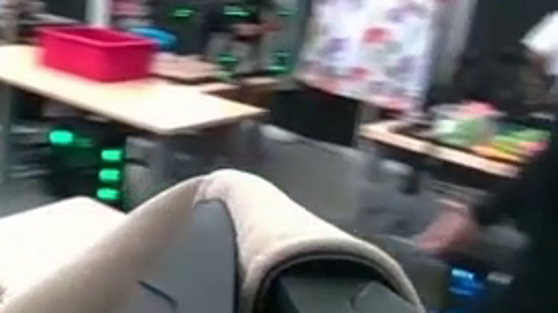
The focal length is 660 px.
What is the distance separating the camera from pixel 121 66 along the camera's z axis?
3.230 m

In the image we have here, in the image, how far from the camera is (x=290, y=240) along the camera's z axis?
0.083 metres

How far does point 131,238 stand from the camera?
0.119 meters

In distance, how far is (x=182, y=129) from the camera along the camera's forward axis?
272.2cm

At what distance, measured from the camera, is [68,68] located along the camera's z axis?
10.687 ft

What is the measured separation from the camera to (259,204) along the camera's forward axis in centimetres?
9.8

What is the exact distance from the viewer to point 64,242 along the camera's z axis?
55.39 inches
